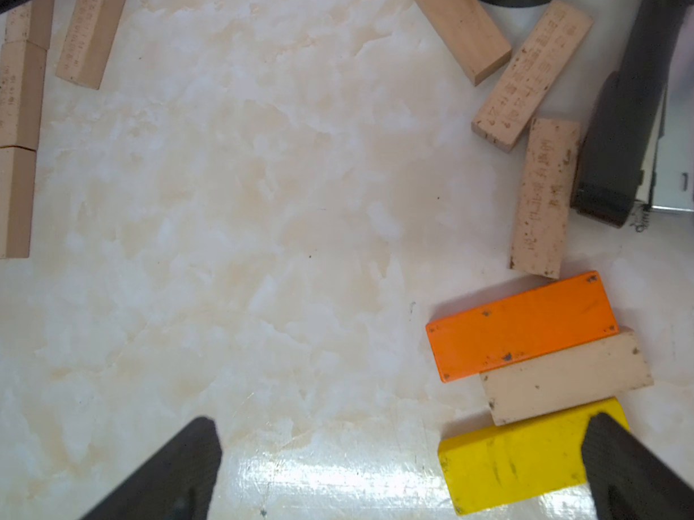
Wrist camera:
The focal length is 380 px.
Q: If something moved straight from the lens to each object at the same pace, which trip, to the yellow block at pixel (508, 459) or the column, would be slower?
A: The column
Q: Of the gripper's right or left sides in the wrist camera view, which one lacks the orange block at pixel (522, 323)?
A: Left
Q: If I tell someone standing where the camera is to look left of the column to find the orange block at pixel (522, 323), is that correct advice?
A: No
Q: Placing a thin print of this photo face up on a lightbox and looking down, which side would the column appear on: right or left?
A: Left
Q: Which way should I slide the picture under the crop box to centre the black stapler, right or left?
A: Left
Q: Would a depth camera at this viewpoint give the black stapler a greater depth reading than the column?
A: No
